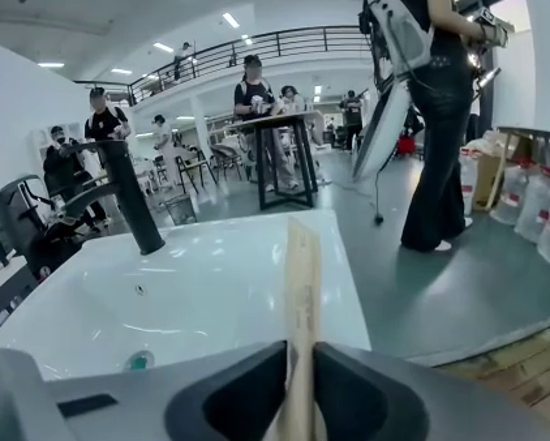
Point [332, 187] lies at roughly 211.5 centimeters from the camera.
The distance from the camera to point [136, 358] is 23.2 centimeters.
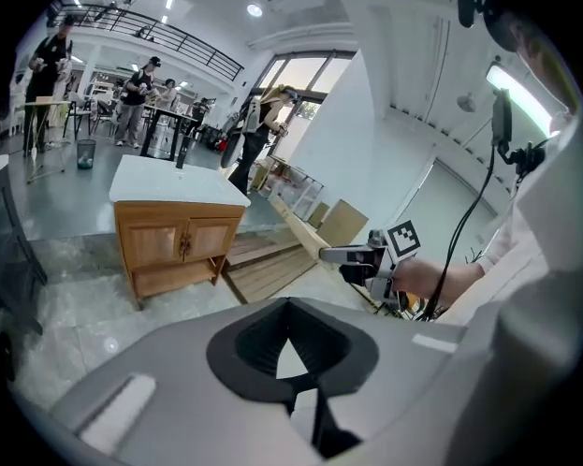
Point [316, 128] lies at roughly 248.8 centimeters from the camera.
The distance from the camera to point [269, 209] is 224.6 centimeters.
